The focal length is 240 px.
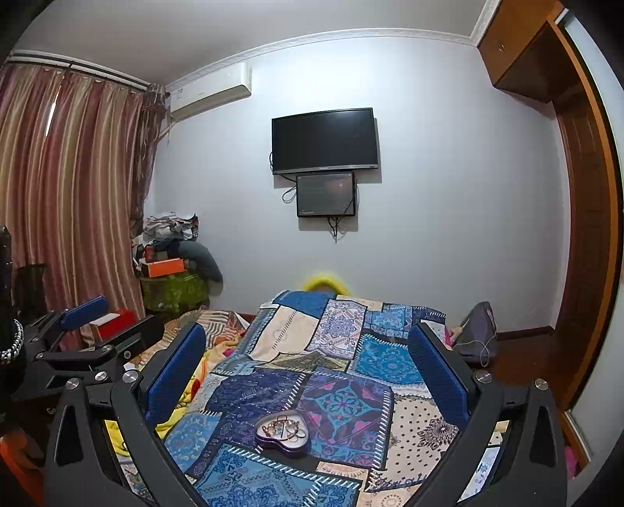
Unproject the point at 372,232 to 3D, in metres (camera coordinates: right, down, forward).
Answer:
(0.468, -0.175, 1.591)

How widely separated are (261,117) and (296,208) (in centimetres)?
81.6

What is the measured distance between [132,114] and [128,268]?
1.499 metres

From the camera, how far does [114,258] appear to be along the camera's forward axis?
150.7 centimetres

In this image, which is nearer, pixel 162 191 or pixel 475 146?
pixel 475 146

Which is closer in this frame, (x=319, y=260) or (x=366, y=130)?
(x=366, y=130)

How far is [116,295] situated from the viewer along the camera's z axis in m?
1.493

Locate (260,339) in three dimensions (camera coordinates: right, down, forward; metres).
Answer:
(-0.149, 0.281, 0.794)

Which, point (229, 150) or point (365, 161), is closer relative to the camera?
point (365, 161)

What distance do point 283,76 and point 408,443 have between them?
2.243 meters

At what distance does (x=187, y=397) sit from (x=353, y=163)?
5.024 feet

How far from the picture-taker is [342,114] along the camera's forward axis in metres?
1.435

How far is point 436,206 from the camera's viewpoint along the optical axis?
1435mm

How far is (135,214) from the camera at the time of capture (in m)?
1.845

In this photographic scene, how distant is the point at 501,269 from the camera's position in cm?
134.7

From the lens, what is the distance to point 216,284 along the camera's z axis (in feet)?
6.586

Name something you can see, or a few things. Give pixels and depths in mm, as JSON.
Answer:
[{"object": "grey bag", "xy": [478, 326], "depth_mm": 1269}]

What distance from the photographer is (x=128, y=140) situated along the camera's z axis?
5.356 ft
